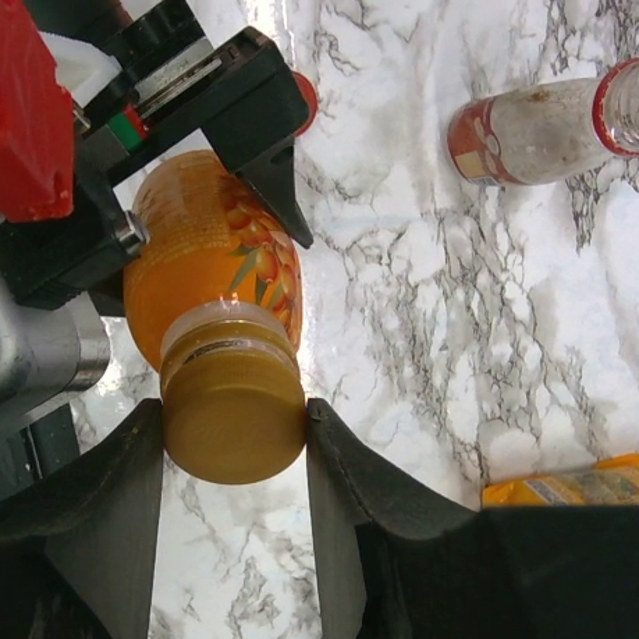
- If someone said the camera shows the bottle at pixel <545, 132> on the gripper's left, would you agree or disagree?
- disagree
- If the cap at pixel <233, 403> had been mistakenly moved to exactly where the bottle at pixel <545, 132> is, which way would it need to go back in the image, left or right?
- left
